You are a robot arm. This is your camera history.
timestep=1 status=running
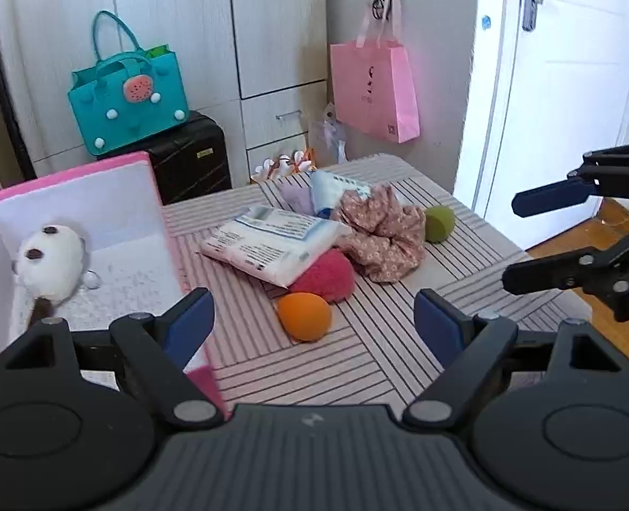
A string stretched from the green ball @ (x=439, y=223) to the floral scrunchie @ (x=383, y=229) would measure 7.4cm.
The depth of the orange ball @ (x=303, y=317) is 33.0cm.
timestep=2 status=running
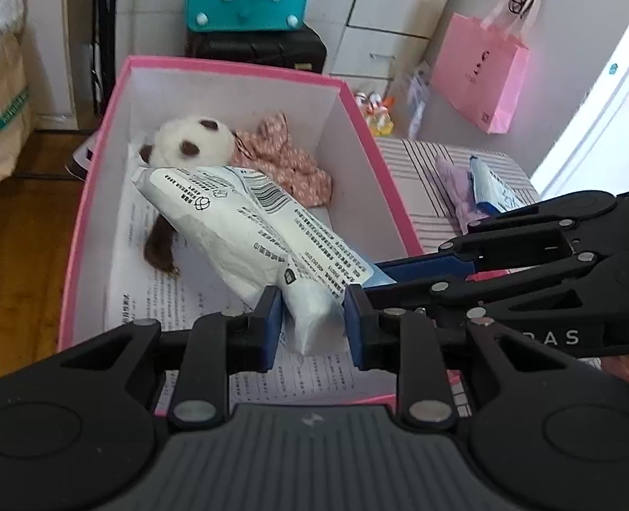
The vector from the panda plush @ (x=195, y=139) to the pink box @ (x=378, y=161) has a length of 14.8cm.
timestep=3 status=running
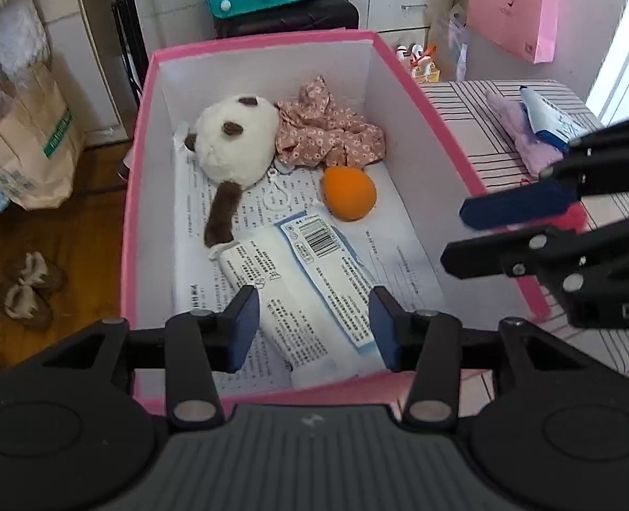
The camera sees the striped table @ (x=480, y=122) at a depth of 42.0cm.
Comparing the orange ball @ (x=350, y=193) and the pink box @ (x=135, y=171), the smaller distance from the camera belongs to the pink box.
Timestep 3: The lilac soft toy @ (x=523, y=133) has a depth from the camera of 36.9cm.
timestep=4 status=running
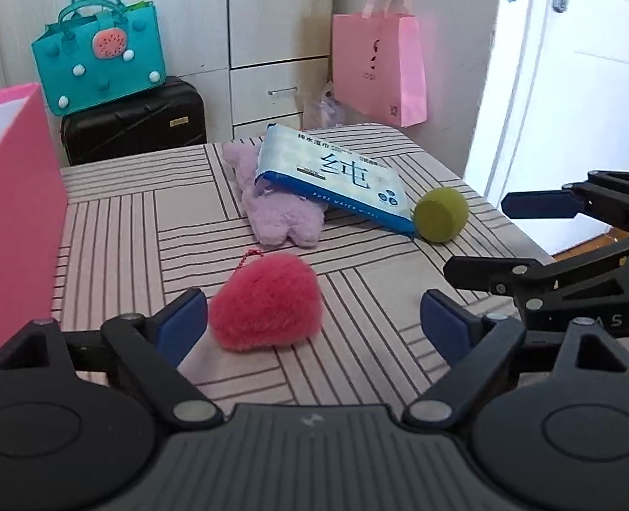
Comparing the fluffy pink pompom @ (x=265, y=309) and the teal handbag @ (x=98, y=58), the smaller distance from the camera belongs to the fluffy pink pompom.
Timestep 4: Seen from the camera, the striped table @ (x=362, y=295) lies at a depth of 25.4cm.
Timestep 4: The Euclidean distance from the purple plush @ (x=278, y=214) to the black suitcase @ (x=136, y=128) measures 71.2cm.
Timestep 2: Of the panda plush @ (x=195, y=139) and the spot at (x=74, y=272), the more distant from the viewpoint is the panda plush @ (x=195, y=139).
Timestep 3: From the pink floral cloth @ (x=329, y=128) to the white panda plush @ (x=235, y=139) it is 9.4cm.
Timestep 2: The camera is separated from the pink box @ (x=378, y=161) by 29.6cm.
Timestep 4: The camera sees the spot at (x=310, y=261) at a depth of 27.4cm.
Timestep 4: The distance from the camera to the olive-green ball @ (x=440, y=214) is 27.7cm.
